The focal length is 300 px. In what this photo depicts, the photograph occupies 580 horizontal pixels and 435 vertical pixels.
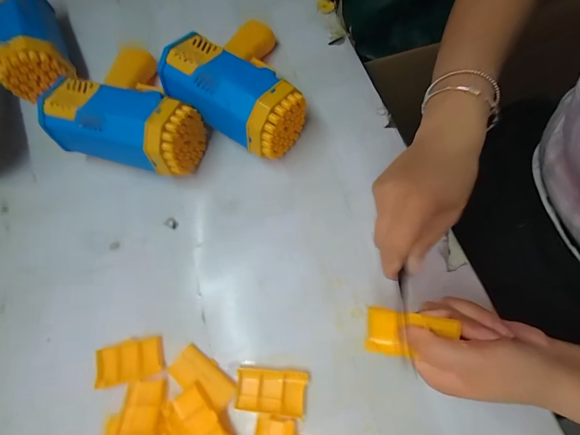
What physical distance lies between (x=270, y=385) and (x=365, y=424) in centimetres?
9.1

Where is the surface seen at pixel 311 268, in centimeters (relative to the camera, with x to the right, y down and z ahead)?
(2.2, 5.3, 30.7)

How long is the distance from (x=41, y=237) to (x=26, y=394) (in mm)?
153

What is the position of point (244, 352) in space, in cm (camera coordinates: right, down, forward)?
(-4.4, 13.1, 28.6)

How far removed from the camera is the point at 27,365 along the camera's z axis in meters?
0.291

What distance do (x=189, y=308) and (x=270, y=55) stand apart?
329 mm

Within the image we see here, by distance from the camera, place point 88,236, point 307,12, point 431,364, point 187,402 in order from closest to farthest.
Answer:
point 431,364
point 187,402
point 88,236
point 307,12

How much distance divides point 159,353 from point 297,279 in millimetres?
154

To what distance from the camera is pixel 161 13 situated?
527 millimetres

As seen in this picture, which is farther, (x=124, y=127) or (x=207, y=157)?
(x=207, y=157)

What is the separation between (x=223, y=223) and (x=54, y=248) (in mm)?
183

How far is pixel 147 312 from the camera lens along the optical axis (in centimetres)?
30.6

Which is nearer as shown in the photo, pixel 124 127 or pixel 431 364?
pixel 431 364

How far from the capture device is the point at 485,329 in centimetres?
20.7

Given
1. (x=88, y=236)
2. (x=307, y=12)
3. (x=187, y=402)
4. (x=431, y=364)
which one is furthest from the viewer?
(x=307, y=12)

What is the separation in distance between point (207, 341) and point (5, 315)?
0.211 meters

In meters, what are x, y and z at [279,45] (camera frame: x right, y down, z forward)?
(-0.015, -0.232, 0.398)

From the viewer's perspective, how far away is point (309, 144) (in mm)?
345

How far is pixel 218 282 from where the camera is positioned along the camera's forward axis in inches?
12.16

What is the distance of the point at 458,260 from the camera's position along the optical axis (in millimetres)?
301

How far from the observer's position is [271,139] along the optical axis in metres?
0.293

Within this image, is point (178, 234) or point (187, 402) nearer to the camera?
point (187, 402)

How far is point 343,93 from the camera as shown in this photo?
0.371 m
